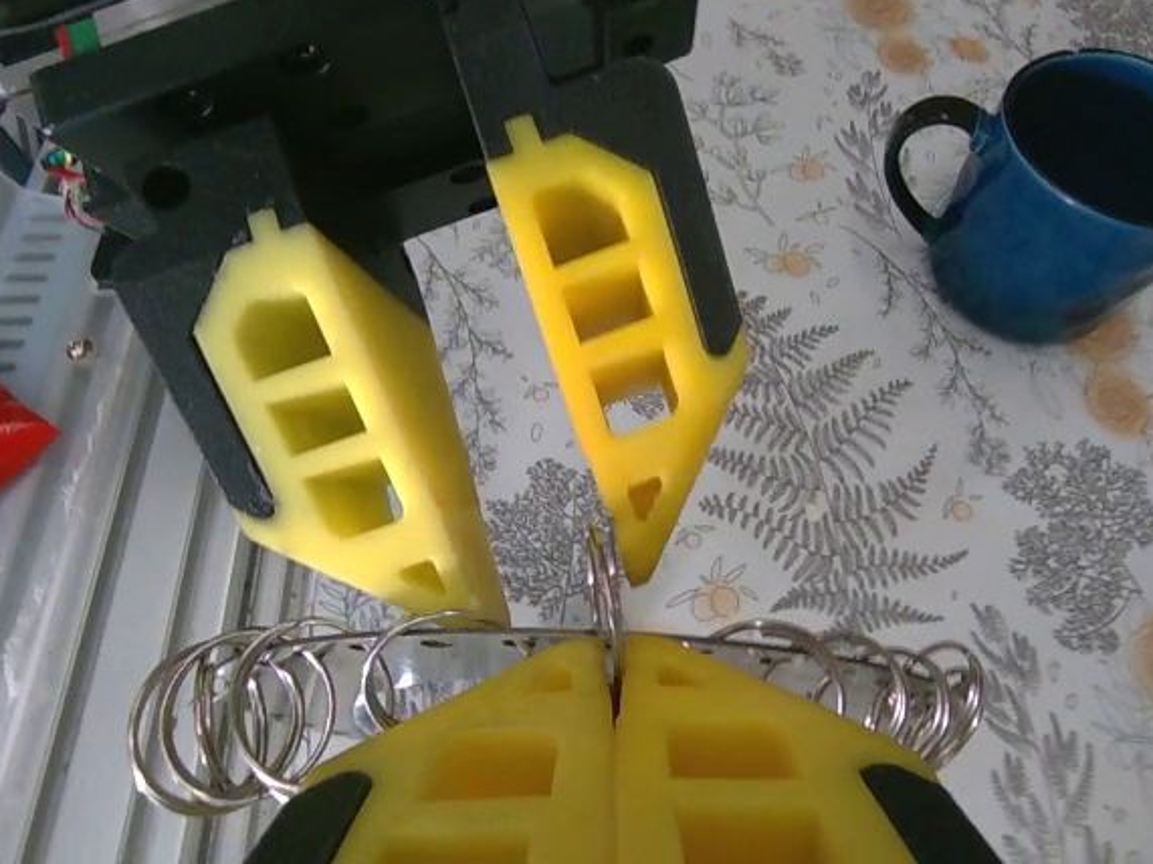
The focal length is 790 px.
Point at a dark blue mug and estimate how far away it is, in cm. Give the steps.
Location: (1103, 168)
Opposite edges: (1022, 69), (1133, 294)
Size in the image = √((1133 - 1022)² + (294 - 69)²) = 251 px
True size ≈ 9.4 cm
Depth = focal length · true size / size in the image = 790 · 9.4 / 251 = 29.6 cm
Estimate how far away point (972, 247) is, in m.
0.31
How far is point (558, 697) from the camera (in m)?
0.08
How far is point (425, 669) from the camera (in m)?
0.11
